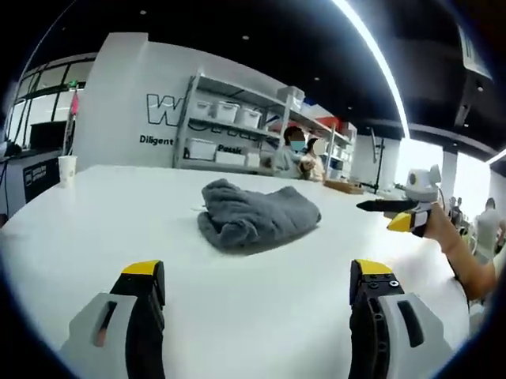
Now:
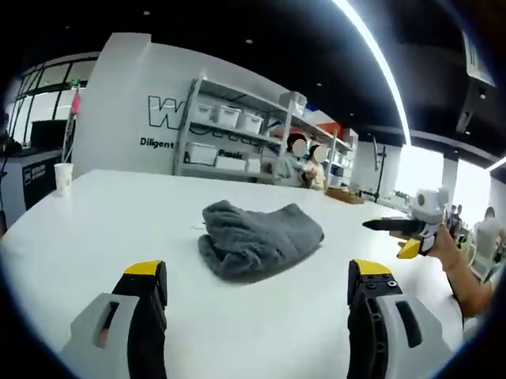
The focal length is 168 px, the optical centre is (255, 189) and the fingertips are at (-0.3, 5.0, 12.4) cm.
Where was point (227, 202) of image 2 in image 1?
[225, 180]
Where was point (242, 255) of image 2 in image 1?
[239, 224]
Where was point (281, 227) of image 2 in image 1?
[278, 205]
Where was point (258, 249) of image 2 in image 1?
[254, 219]
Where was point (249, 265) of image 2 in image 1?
[246, 235]
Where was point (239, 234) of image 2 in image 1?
[237, 207]
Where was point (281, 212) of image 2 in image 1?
[279, 193]
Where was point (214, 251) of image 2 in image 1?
[213, 224]
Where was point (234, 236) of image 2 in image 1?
[231, 209]
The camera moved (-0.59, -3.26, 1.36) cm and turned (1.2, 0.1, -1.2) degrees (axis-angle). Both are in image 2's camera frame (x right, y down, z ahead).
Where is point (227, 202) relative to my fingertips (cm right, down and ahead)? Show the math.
In image 1: (225, 180)
Lens distortion: small
Without the rotation = (225, 180) rotated by (-1.2, -0.1, 1.2) degrees = (225, 183)
Disparity in y = 183 - 202 = -19 px
Pixels from centre = 183 - 189 = -6 px
Depth = (focal length · move down - pixels from centre · move ahead) / disparity = (168 · (-3.26) - (-6) · 1.36) / (-19) = (-547.68 - (-8.16)) / (-19) = -539.52 / (-19) = 28.4 cm
Right of the camera = (x - centre x) · depth / focal length = (227 - 255) · 28.4 / 168 = -4.7 cm
Down from the camera = (y - centre y) · depth / focal length = (202 - 189) · 28.4 / 168 = 2.2 cm
From the fingertips = (right, down, depth) - fingertips = (-4.7, 2.2, 28.4) - (-0.3, 5.0, 12.4) = (-4.4, -2.8, 16.0) cm
Between the fingers? no
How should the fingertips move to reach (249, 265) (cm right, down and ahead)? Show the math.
In image 1: (246, 235)
Lens distortion: too large to triangulate
Depth by eye ≈ 19.8 cm
Right of the camera ≈ -0.8 cm
Down from the camera ≈ 9.8 cm
From the fingertips = (right, down, depth) - fingertips = (-0.8, 9.8, 19.8) - (-0.3, 5.0, 12.4) = (-0.5, 4.8, 7.4) cm
Between the fingers? no
